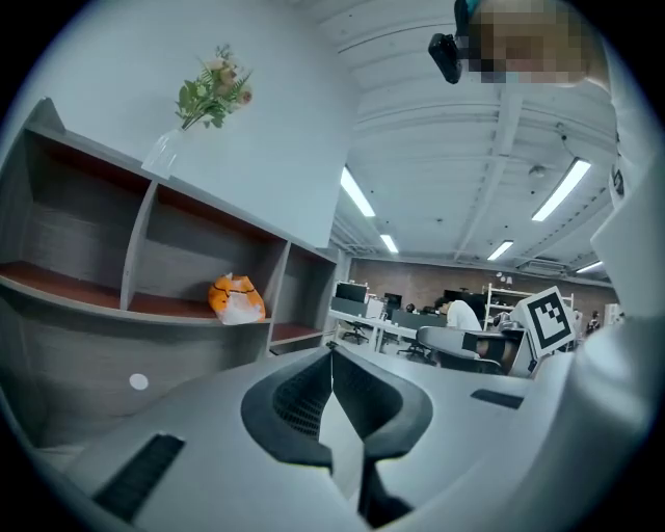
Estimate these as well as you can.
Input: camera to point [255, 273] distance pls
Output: ~45.3 centimetres
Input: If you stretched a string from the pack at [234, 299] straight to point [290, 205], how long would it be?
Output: ~41.3 centimetres
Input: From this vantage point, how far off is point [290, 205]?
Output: ~55.7 centimetres
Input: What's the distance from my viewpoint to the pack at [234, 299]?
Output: ~27.4 centimetres
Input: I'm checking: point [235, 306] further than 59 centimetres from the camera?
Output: no
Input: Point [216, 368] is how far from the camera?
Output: ~36.1 centimetres
